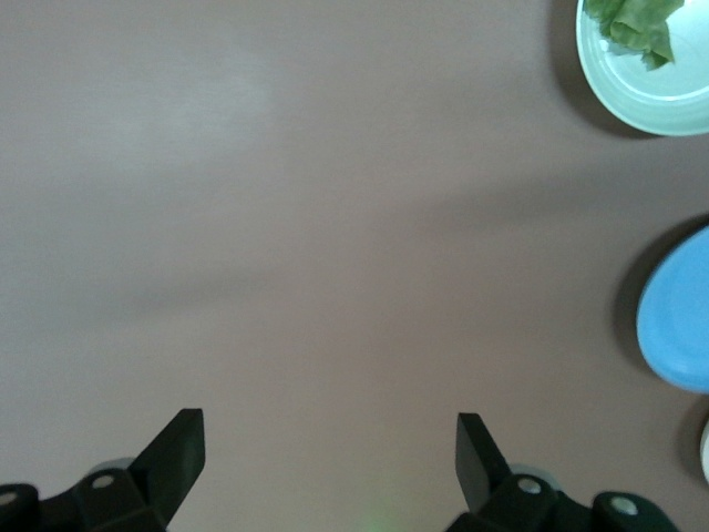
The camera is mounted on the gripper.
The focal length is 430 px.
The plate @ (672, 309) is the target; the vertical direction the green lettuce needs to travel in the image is down.
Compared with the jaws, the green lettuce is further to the right in the image.
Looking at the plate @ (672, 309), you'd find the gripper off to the left in this shot.
